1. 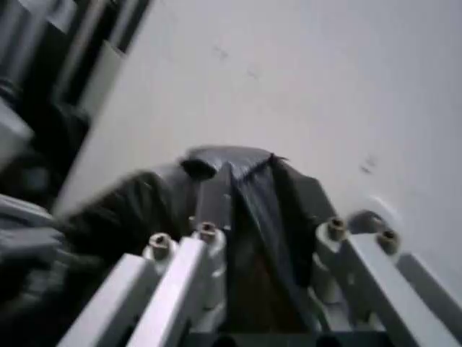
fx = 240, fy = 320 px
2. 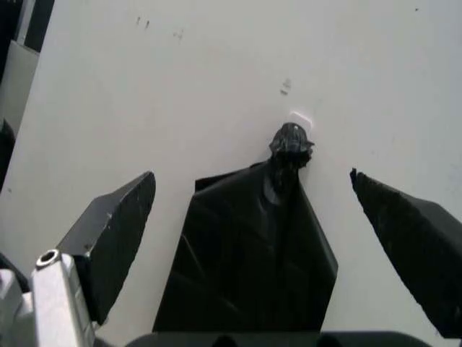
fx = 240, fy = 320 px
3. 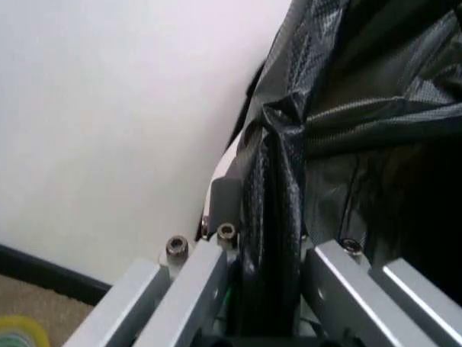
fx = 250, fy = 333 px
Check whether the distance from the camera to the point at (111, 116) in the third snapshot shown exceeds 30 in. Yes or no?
No
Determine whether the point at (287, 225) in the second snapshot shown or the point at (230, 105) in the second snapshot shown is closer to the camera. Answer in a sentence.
Of the two, the point at (287, 225) in the second snapshot shown and the point at (230, 105) in the second snapshot shown, the one nearest the camera is the point at (287, 225) in the second snapshot shown.
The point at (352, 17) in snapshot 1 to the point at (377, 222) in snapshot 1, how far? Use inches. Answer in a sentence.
The straight-line distance between the point at (352, 17) in snapshot 1 and the point at (377, 222) in snapshot 1 is 12.1 in.
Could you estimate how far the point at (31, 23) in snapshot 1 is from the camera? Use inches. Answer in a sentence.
In camera coordinates, the point at (31, 23) in snapshot 1 has a depth of 35.6 in.
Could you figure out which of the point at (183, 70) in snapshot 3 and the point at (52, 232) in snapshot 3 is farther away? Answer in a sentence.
Ranking the point at (183, 70) in snapshot 3 and the point at (52, 232) in snapshot 3 by depth, the farther comes out as the point at (52, 232) in snapshot 3.
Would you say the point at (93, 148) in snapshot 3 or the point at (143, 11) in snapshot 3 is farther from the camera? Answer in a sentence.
As for the point at (93, 148) in snapshot 3 and the point at (143, 11) in snapshot 3, the farther away is the point at (93, 148) in snapshot 3.
